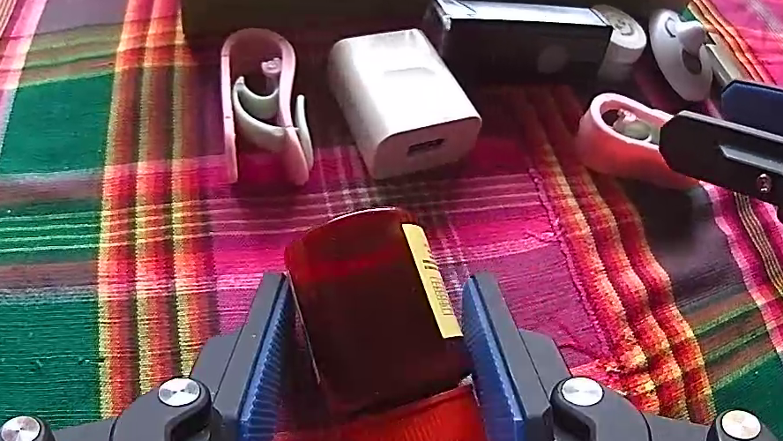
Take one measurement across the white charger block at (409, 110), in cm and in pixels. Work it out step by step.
True span ≈ 4.3 cm
Edge pixels: (375, 34), (434, 166)
Span in the image = √((434 - 375)² + (166 - 34)²) = 145 px
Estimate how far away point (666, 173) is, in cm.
15.9
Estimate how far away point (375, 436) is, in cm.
9.5
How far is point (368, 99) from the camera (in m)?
0.147
